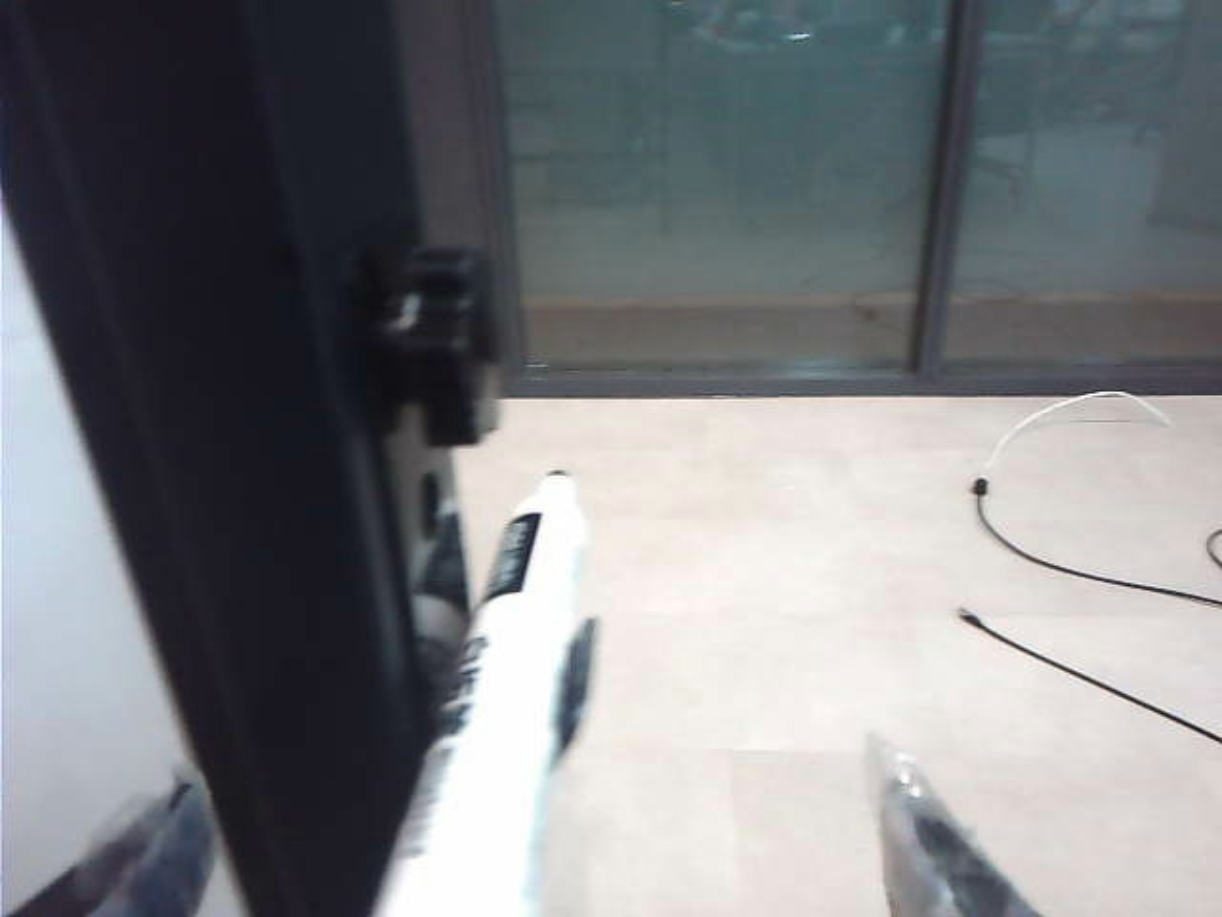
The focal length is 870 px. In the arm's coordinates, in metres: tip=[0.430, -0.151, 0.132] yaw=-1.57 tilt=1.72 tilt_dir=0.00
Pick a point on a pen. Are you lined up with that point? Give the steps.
Pen: pixel (501, 707)
Going straight down, the gripper lands at: (542, 820)
Error right in the picture ≈ -0.007 m
Error up in the picture ≈ 0.016 m
Picture right, in the arm's axes = (cos(yaw), sin(yaw)) = (cos(-1.57), sin(-1.57)) = (0.001, -1.000)
Picture up, in the arm's axes = (-sin(yaw), cos(yaw)) = (1.000, 0.001)
Move = error right × picture right + error up × picture up = -0.007 × (0.001, -1.000) + 0.016 × (1.000, 0.001) = (0.016, 0.007) m
New position = tip + move = (0.430, -0.151) + (0.016, 0.007) = (0.446, -0.144) m
Length of the move = √(0.016² + 0.007²) = 0.017 m
Lined up (within 0.02 m)? 0.017 < 0.02, so yes
